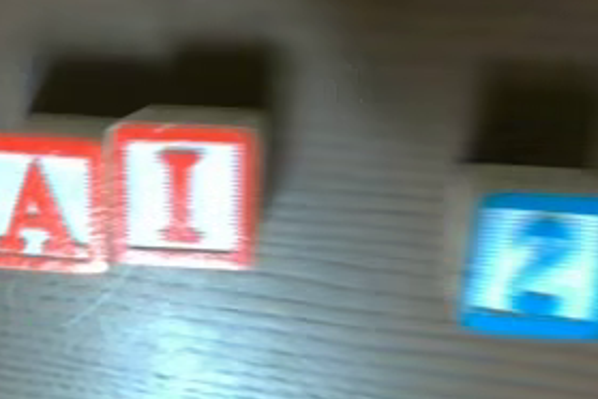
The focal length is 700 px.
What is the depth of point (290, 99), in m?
0.16
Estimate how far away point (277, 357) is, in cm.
18.7
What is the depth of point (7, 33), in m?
0.17
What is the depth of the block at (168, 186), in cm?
14.5
